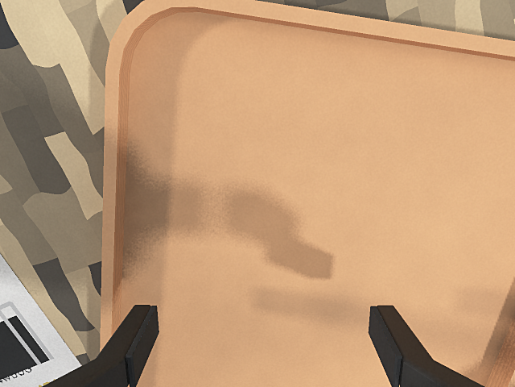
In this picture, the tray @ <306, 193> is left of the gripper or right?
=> right
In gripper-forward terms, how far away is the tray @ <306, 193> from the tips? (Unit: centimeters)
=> about 2.2 cm
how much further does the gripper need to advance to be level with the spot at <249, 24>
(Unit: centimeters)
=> about 1.9 cm
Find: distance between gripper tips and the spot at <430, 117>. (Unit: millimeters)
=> about 86 mm
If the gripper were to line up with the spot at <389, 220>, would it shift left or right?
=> right
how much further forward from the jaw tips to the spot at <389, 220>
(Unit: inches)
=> about 0.9 in
